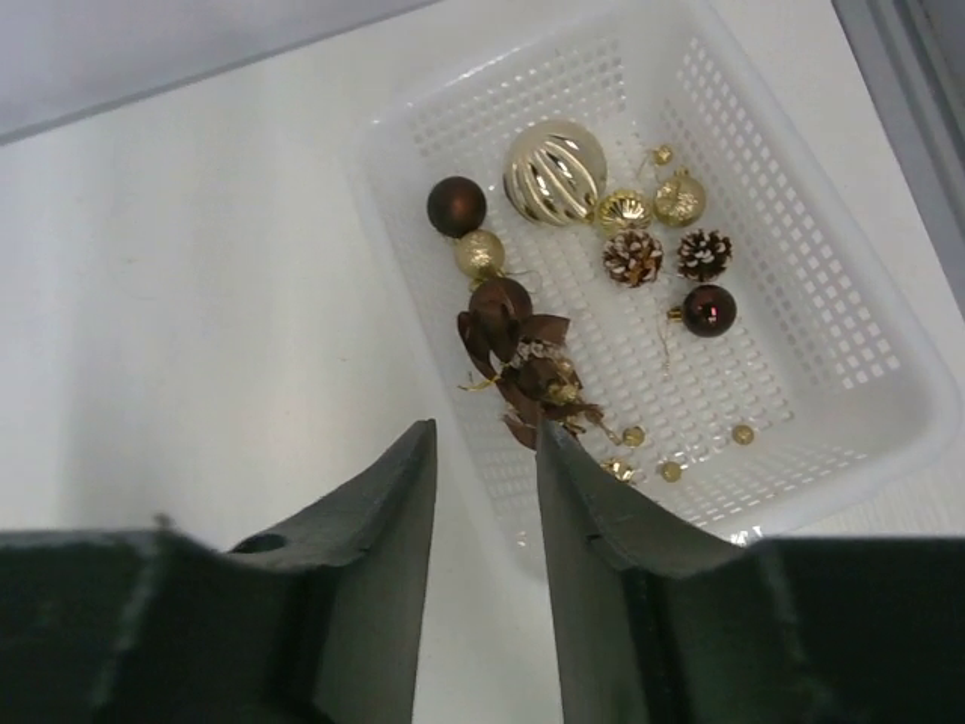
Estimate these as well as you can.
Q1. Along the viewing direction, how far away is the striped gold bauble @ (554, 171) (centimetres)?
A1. Approx. 42 centimetres

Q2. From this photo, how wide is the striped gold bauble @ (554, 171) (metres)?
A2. Approx. 0.07 metres

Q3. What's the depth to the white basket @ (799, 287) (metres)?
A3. Approx. 0.37 metres

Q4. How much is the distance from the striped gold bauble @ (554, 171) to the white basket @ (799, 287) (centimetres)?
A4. Approx. 18 centimetres

